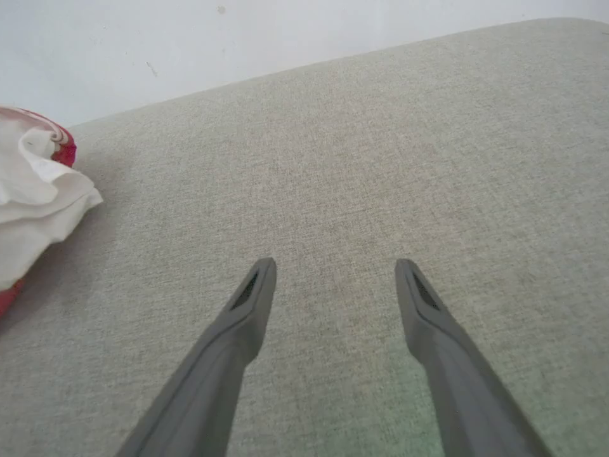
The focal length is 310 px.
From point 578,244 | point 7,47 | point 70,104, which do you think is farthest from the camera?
point 70,104

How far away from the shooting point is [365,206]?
15.8 cm

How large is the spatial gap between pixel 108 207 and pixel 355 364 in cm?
17.9

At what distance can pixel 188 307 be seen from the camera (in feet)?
0.469

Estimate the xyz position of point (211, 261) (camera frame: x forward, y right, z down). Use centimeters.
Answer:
(15.6, -4.5, 1.6)

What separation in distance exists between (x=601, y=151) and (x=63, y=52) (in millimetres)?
602

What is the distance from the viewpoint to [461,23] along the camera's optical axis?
0.438 meters

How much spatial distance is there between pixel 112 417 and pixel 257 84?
289 millimetres

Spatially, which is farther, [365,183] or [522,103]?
[522,103]

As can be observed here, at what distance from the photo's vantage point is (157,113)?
31.7cm

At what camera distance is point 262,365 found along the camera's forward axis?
0.393 ft

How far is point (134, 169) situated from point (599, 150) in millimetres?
292

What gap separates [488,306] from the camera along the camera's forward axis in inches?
4.46

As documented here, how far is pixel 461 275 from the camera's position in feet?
0.404

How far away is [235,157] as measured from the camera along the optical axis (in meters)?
0.212

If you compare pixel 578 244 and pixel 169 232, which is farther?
pixel 169 232

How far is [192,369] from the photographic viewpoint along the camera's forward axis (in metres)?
0.070

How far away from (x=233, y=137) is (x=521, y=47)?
0.873ft

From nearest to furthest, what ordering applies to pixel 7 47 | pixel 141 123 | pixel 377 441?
pixel 377 441 → pixel 141 123 → pixel 7 47

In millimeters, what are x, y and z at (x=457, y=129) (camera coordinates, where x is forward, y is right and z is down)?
(186, 95, -62)

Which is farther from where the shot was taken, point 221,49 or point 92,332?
point 221,49

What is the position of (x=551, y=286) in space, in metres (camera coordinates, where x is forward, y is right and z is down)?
(0.112, 0.096, 0.023)

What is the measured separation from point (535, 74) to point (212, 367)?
28.7cm
